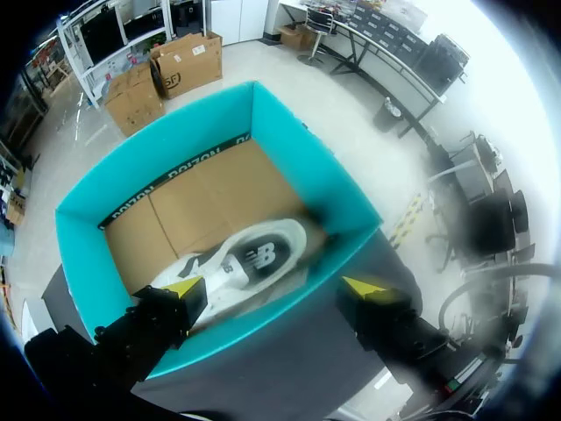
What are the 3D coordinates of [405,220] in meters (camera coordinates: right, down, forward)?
(1.153, 0.079, 1.337)

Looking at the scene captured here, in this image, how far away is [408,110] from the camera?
1.716 meters

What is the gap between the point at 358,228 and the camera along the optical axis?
0.815 feet

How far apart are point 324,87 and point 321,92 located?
0.143m

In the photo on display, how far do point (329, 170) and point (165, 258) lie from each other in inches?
12.30

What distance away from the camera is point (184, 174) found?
0.337 m

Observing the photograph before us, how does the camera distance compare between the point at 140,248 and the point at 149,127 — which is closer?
the point at 149,127

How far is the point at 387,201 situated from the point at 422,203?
0.533 m

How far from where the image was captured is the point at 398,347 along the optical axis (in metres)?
0.042

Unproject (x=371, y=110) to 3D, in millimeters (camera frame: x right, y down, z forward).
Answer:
(1110, -1156, 1687)

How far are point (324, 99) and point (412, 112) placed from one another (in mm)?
1321

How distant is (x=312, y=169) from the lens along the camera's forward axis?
0.270m

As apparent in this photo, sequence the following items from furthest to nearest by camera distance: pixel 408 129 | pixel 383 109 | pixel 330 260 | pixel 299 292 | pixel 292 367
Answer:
pixel 408 129, pixel 383 109, pixel 292 367, pixel 330 260, pixel 299 292

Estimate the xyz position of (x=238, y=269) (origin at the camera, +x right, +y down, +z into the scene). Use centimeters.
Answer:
(-4.5, 7.3, 22.3)

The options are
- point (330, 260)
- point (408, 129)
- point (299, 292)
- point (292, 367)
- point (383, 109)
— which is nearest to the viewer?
point (299, 292)

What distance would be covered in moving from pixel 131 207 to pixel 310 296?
0.396m

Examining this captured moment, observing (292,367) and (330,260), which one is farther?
(292,367)

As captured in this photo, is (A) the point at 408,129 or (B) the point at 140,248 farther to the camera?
(A) the point at 408,129

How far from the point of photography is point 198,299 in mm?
91

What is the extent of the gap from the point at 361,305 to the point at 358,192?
167 millimetres

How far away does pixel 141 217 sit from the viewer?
0.979 feet

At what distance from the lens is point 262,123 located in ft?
1.011

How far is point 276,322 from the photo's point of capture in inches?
11.45
